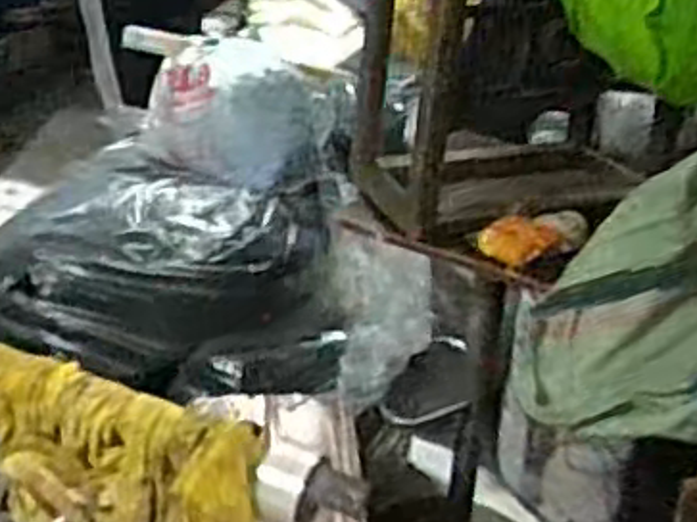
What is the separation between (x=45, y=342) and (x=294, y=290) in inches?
16.62

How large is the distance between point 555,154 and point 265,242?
1.928 ft

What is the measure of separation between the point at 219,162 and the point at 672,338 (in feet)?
2.71

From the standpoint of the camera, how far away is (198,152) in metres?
1.83

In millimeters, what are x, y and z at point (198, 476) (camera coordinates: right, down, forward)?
(-148, 213, 1101)

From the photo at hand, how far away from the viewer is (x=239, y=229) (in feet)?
5.85

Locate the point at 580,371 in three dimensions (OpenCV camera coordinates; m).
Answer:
(0.286, 0.135, 1.369)

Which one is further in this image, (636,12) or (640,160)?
(640,160)

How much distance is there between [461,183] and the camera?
2.24 m

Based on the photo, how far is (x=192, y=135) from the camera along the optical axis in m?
1.85

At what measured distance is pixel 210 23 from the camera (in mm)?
2063

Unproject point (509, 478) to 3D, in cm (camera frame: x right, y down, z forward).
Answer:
(33.2, 44.8, 230.3)

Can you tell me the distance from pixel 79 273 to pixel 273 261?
1.032 feet

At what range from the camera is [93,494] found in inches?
45.80

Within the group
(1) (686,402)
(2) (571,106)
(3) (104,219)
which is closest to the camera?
(1) (686,402)

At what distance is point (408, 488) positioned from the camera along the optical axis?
2191mm

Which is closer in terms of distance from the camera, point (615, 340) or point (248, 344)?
point (615, 340)

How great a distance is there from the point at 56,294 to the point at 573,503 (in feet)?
3.62

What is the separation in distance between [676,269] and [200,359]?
798mm

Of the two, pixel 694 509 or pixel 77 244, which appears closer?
pixel 694 509

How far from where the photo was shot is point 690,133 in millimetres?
1505

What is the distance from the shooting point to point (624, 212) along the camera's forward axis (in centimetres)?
133.3

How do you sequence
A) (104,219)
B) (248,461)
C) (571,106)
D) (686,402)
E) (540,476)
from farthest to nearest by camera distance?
(540,476) → (571,106) → (104,219) → (686,402) → (248,461)
